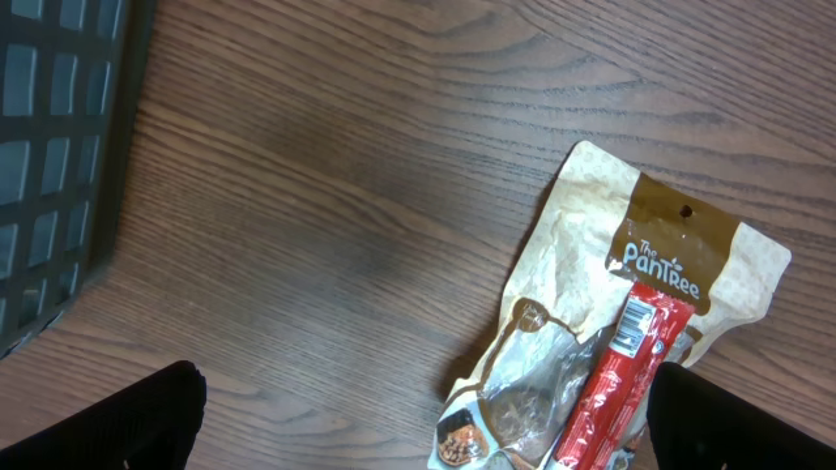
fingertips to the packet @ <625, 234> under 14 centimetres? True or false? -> False
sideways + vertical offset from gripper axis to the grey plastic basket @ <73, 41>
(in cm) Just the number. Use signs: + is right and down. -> -15, -7
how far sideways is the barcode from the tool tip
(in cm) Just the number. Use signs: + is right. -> +13
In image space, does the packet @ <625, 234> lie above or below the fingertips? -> Above
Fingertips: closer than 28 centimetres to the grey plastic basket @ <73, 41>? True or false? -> True
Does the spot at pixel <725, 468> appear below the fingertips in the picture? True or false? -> True
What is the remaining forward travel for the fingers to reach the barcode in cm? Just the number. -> 13
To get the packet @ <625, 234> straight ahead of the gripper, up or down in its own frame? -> down
